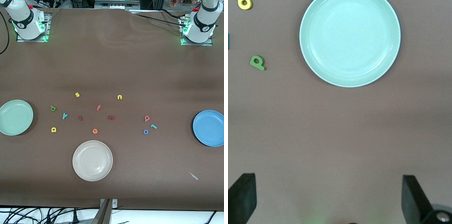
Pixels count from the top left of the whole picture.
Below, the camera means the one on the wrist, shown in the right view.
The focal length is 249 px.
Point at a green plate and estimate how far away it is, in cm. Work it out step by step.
Pixel: (350, 36)
Edges: (304, 58), (395, 13)
Size in pixels = √((395 - 304)² + (58 - 13)²) = 102 px
Real size ≈ 20.0 cm
Depth = focal length · real size / size in pixels = 249 · 20.0 / 102 = 48.8 cm
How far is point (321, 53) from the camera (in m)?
0.52
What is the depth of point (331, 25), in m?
0.50
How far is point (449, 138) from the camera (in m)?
0.58
